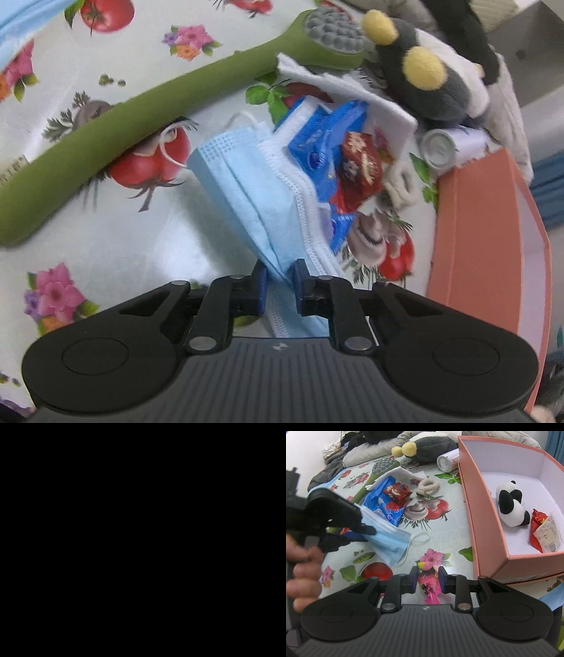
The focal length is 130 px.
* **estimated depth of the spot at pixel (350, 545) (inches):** 10
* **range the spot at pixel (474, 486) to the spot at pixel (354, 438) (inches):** 41
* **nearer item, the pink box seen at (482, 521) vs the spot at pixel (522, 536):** pink box seen at (482, 521)
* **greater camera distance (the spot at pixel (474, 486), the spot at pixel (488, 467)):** spot at pixel (488, 467)
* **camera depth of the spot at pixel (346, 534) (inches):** 8
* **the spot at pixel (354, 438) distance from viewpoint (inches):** 25
